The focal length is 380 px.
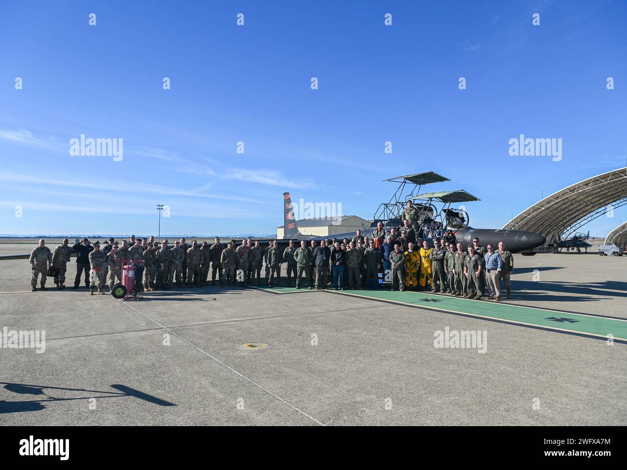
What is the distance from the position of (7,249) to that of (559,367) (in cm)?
6404

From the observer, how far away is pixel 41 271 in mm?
12747

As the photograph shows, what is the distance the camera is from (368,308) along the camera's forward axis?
31.8ft

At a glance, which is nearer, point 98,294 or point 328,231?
point 98,294

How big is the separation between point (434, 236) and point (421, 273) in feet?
8.94

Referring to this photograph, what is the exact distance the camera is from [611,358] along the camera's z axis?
5397mm

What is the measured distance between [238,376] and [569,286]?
14340mm

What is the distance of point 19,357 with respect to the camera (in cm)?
547

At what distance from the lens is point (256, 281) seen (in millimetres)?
15134

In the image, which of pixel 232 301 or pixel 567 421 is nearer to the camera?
pixel 567 421

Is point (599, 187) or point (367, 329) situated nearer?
point (367, 329)

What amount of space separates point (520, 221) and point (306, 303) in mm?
47142

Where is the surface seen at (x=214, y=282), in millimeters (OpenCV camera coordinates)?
(-3863, 1864, 14835)

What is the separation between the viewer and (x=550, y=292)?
12.6 metres

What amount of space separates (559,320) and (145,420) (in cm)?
825

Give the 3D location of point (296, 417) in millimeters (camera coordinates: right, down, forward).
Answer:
(-161, 1726, 3590)

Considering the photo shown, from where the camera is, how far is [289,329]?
733 centimetres

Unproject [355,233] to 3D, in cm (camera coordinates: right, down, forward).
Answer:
(217, -8, 1969)

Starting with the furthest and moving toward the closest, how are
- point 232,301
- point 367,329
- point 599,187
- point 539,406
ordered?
point 599,187 > point 232,301 > point 367,329 > point 539,406

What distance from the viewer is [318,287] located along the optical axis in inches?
535

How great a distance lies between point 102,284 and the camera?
40.2 ft

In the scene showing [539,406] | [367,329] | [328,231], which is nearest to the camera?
[539,406]

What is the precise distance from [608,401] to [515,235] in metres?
10.6
